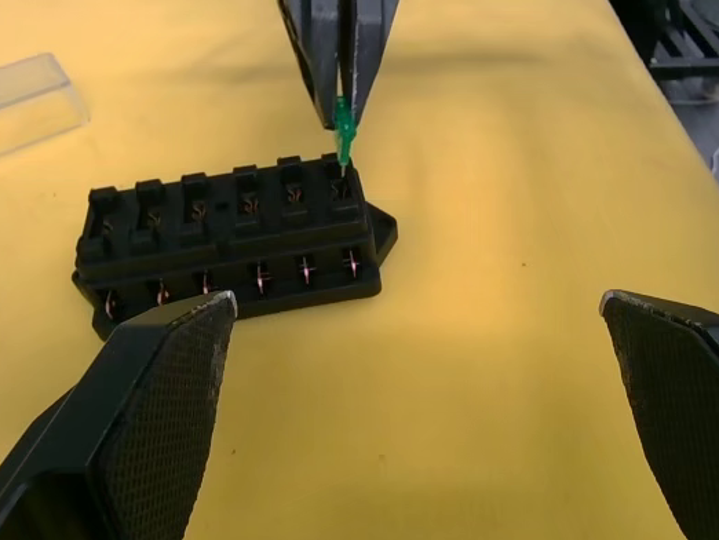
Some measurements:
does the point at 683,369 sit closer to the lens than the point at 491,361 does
yes
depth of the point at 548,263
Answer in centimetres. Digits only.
18.0
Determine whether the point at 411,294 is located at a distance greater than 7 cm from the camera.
yes
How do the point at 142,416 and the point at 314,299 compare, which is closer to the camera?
point at 142,416
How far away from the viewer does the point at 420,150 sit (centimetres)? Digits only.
22.0
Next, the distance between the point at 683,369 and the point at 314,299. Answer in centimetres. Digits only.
11.4
